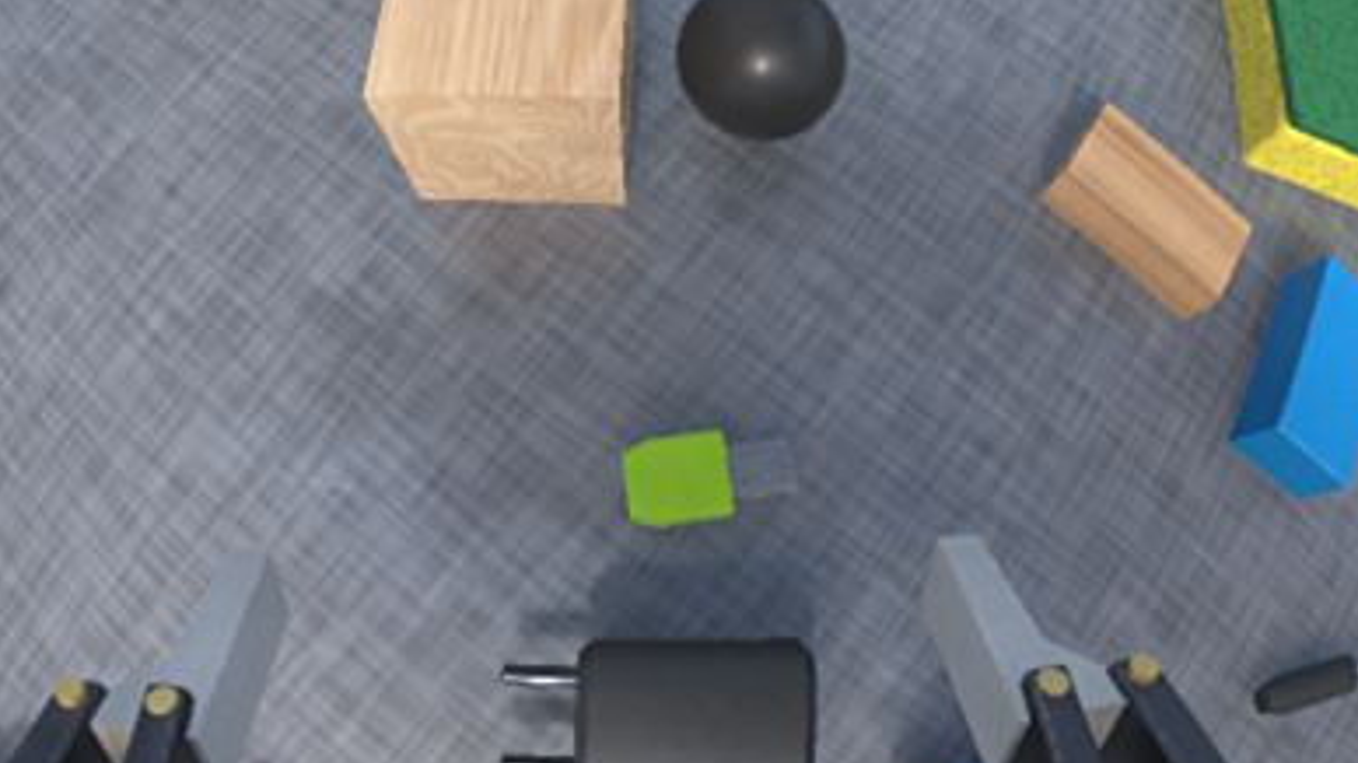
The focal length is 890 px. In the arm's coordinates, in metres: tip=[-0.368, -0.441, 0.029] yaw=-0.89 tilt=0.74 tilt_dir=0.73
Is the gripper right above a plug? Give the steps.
Plug: pixel (705, 474)
Going straight down, the gripper lands at: (615, 584)
Offset right in the image: about 0.019 m
Offset up in the image: about 0.022 m
Image right, in the arm's axes = (cos(yaw), sin(yaw)) = (cos(-0.89), sin(-0.89)) = (0.629, -0.777)
Image up, in the arm's axes = (-sin(yaw), cos(yaw)) = (0.777, 0.629)
Move = offset right * image right + offset up * image up = 0.019 * (0.629, -0.777) + 0.022 * (0.777, 0.629) = (0.029, -0.001) m
Goal = tip + move = (-0.368, -0.441) + (0.029, -0.001) = (-0.339, -0.442) m
Length of the move = sqrt(0.029^2 + (-0.001)^2) = 0.029 m
Lined up (within 0.02 m)? 0.029 >= 0.02, so no
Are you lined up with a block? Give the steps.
Block: pixel (1149, 211)
Going straight down, the gripper lands at: (615, 584)
Offset right in the image: about 0.132 m
Offset up in the image: about 0.079 m
Image right, in the arm's axes = (cos(yaw), sin(yaw)) = (cos(-0.89), sin(-0.89)) = (0.629, -0.777)
Image up, in the arm's axes = (-sin(yaw), cos(yaw)) = (0.777, 0.629)
Move = offset right * image right + offset up * image up = 0.132 * (0.629, -0.777) + 0.079 * (0.777, 0.629) = (0.144, -0.053) m
Goal = tip + move = (-0.368, -0.441) + (0.144, -0.053) = (-0.224, -0.494) m
Length of the move = sqrt(0.144^2 + (-0.053)^2) = 0.153 m
Lined up (within 0.02 m)? 0.153 >= 0.02, so no
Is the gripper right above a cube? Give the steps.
Cube: pixel (509, 54)
Going straight down, the gripper lands at: (615, 584)
Offset right in the image: about -0.017 m
Offset up in the image: about 0.098 m
Image right, in the arm's axes = (cos(yaw), sin(yaw)) = (cos(-0.89), sin(-0.89)) = (0.629, -0.777)
Image up, in the arm's axes = (-sin(yaw), cos(yaw)) = (0.777, 0.629)
Move = offset right * image right + offset up * image up = -0.017 * (0.629, -0.777) + 0.098 * (0.777, 0.629) = (0.065, 0.075) m
Goal = tip + move = (-0.368, -0.441) + (0.065, 0.075) = (-0.303, -0.366) m
Length of the move = sqrt(0.065^2 + 0.075^2) = 0.099 m
Lined up (within 0.02 m)? 0.099 >= 0.02, so no
